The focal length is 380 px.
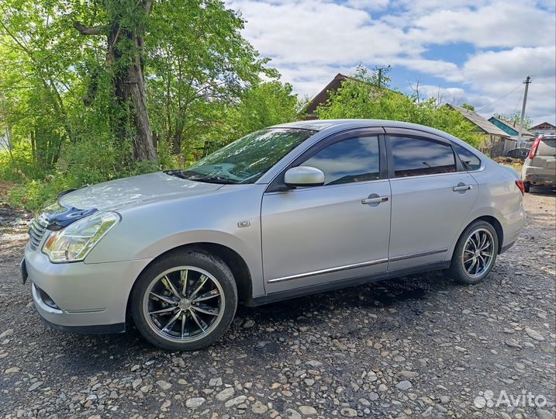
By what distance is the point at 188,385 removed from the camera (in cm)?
237

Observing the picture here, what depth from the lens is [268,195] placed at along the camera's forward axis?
9.39 feet

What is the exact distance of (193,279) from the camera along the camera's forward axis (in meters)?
2.69

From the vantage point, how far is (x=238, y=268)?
9.44 ft

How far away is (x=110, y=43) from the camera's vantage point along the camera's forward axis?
6.87 metres

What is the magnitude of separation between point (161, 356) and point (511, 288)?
11.8 ft

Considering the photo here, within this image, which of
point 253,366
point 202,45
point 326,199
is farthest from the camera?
point 202,45

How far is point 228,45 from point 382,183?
7812 millimetres

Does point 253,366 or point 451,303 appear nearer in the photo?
point 253,366

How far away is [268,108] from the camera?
1197 centimetres

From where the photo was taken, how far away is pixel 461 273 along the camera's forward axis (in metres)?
3.98

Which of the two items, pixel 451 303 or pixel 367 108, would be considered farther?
pixel 367 108

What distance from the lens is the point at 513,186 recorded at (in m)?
4.22

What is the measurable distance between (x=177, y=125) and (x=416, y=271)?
29.5 feet

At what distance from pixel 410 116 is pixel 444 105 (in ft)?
5.33

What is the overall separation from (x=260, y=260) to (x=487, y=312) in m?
2.22

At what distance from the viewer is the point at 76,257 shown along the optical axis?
240 cm

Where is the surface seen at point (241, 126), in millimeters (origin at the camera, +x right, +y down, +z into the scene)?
(-1096, -2483, 11562)

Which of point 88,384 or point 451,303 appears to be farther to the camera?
point 451,303

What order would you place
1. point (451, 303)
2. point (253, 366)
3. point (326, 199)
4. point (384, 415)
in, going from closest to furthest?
point (384, 415) < point (253, 366) < point (326, 199) < point (451, 303)

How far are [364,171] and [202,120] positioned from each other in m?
9.25

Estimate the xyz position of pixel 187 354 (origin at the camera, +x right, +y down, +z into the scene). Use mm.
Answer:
(-631, 1011, 2676)

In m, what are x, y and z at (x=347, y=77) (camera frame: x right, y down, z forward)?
(1.91, -3.64, 10.64)
